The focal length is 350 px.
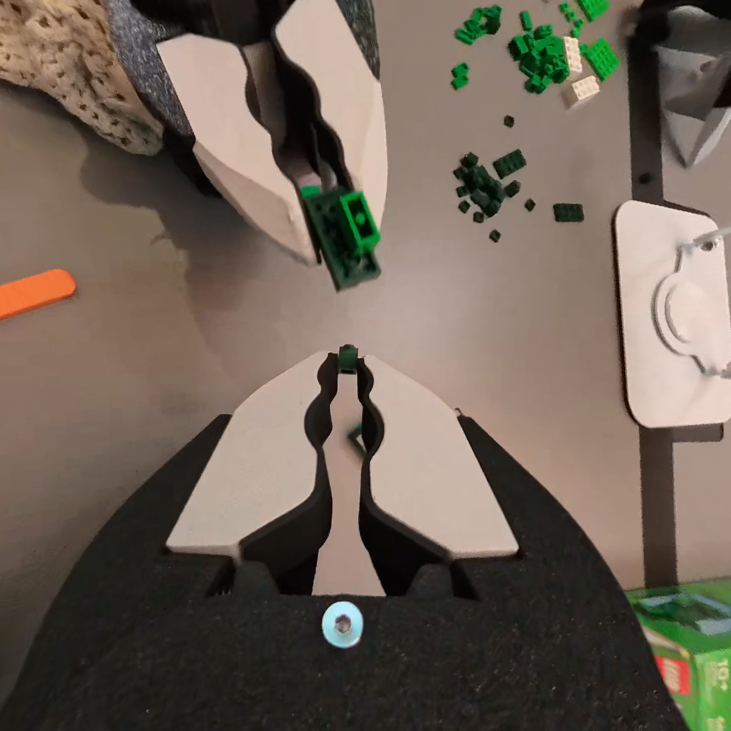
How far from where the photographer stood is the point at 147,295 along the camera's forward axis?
21.1 cm

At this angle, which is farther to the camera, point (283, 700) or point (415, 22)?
point (415, 22)

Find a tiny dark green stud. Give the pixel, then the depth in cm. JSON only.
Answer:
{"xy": [347, 358], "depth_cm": 14.6}

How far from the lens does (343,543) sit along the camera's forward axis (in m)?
0.237

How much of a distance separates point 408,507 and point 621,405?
0.365 meters

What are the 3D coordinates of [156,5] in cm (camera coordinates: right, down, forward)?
(-7.5, -12.7, 12.7)

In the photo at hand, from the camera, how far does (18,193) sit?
0.631 feet

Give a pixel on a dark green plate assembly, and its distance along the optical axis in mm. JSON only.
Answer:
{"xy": [347, 238], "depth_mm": 117}

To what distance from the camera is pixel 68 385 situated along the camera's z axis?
190 mm

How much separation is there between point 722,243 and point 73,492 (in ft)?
2.125

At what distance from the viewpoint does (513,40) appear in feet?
1.106

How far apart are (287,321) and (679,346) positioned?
393 millimetres

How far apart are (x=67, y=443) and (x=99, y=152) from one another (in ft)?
0.575

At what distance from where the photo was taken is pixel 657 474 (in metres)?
0.356

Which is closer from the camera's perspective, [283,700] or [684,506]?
[283,700]

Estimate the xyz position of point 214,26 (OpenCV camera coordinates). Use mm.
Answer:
(-58, -127, 135)

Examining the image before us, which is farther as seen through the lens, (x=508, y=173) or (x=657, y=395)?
(x=657, y=395)

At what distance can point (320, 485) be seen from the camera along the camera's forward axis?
7.3 centimetres

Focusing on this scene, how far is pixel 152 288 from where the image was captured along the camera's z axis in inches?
8.35
